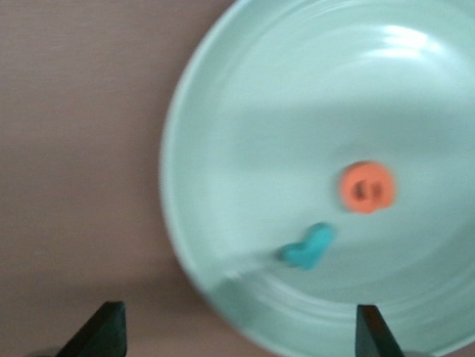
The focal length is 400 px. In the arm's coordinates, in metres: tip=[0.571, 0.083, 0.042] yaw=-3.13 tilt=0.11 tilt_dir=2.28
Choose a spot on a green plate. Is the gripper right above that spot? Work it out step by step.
Green plate: pixel (407, 52)
Where the gripper would land: (243, 279)
Gap right in the image: about 0.079 m
Gap up in the image: about 0.107 m
Image right, in the arm's axes = (cos(yaw), sin(yaw)) = (cos(-3.13), sin(-3.13)) = (-1.000, -0.012)
Image up, in the arm's axes = (-sin(yaw), cos(yaw)) = (0.012, -1.000)
Move = gap right * image right + gap up * image up = 0.079 * (-1.000, -0.012) + 0.107 * (0.012, -1.000) = (-0.078, -0.108) m
Goal = tip + move = (0.571, 0.083) + (-0.078, -0.108) = (0.493, -0.025) m
Length of the move = sqrt((-0.078)^2 + (-0.108)^2) = 0.133 m
Lined up (within 0.02 m)? 0.133 >= 0.02, so no
